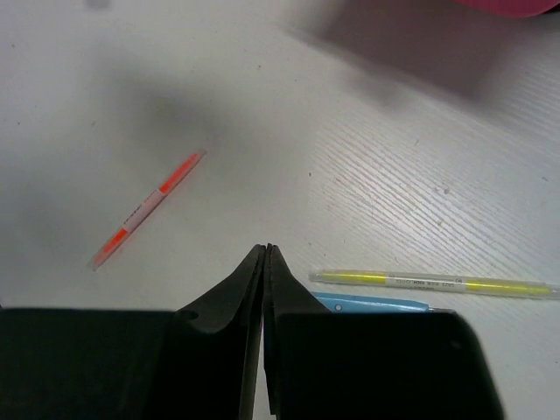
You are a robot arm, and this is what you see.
Input: Which sits closer to the camera, point (83, 286) or point (63, 96), in this frame?
Output: Point (83, 286).
Input: Could you check if point (407, 70) is closer to the camera than 100 millimeters?
Output: No.
Input: what depth is point (85, 13) at
Output: Approx. 399 millimeters.
Input: Any idea how far point (63, 96) is from point (196, 52)?
Output: Approx. 172 millimeters.
Input: What depth would a depth sensor at the camera report for point (145, 358)?
Output: Approx. 30 millimeters.
Input: how far is it point (83, 286) to point (145, 358)
Output: Approx. 338 millimeters.
Input: What is the distance between point (502, 32) and point (407, 70), measured point to point?
Output: Approx. 67 millimeters.
Input: Is point (502, 32) nearer the camera than point (196, 52), or is it the reverse?
Output: Point (502, 32).
